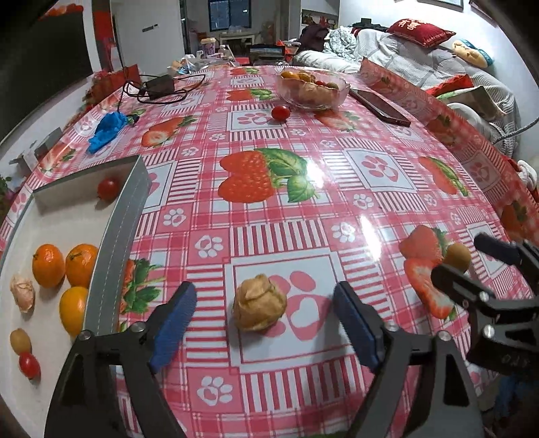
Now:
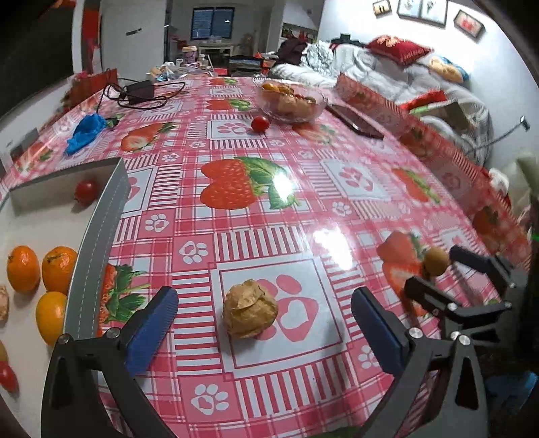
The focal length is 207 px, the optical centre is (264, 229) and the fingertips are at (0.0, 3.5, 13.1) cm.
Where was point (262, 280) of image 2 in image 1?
[275, 276]
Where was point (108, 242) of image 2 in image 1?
[129, 239]
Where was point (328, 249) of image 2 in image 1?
[346, 244]
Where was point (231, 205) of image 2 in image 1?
[248, 198]
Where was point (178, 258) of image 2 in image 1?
[194, 252]
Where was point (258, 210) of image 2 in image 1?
[276, 204]
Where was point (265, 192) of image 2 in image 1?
[284, 185]
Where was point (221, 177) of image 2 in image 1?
[240, 170]
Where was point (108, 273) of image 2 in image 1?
[127, 268]
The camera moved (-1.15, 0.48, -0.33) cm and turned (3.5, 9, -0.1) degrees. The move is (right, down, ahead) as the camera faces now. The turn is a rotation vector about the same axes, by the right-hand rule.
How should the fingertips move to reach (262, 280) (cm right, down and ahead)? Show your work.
Same point in image 1: (275, 276)
Lens distortion: small
Without the rotation = (275, 276) rotated by (-3.5, -9, 0.1) degrees = (242, 290)
Disparity in x = 242 - 262 = -20 px
Pixels from centre = 242 - 264 = -22 px
Depth = (focal length * move right - pixels from centre * move ahead) / disparity = (207 * (-1.15) - (-22) * (-0.33)) / (-20) = (-238.05 - 7.26) / (-20) = -245.31 / (-20) = 12.3 cm
Right of the camera = (x - centre x) * depth / focal length = (262 - 264) * 12.3 / 207 = -0.1 cm
Down from the camera = (y - centre y) * depth / focal length = (280 - 229) * 12.3 / 207 = 3.0 cm
From the fingertips = (right, down, depth) - fingertips = (-0.1, 3.0, 12.3) - (0.0, 3.5, 13.1) = (-0.1, -0.5, -0.8) cm
Would the fingertips close on that exact spot? yes
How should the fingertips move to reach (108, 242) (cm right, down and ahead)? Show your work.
Same point in image 1: (129, 239)
Lens distortion: too large to triangulate
Depth: about 11.9 cm
Right of the camera: about -11.2 cm
Down from the camera: about 0.9 cm
From the fingertips = (right, down, depth) - fingertips = (-11.2, 0.9, 11.9) - (0.0, 3.5, 13.1) = (-11.2, -2.6, -1.2) cm
Would the fingertips close on that exact spot? no
